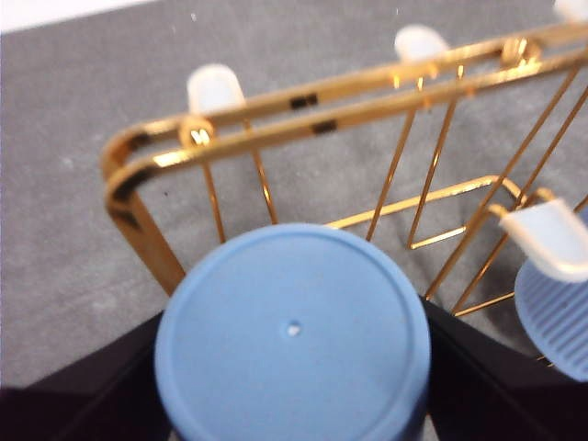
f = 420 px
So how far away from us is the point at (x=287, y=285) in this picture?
97 millimeters
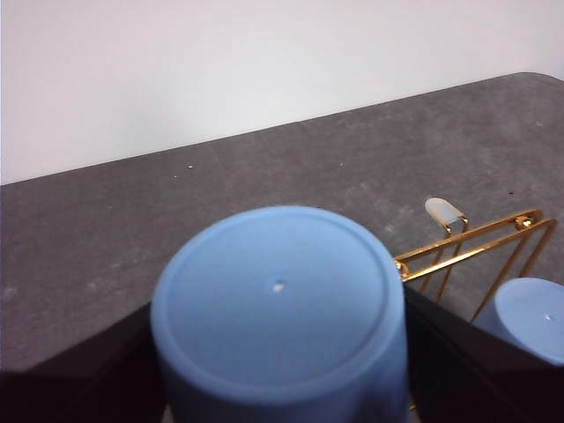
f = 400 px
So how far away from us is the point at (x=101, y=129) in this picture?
540 millimeters
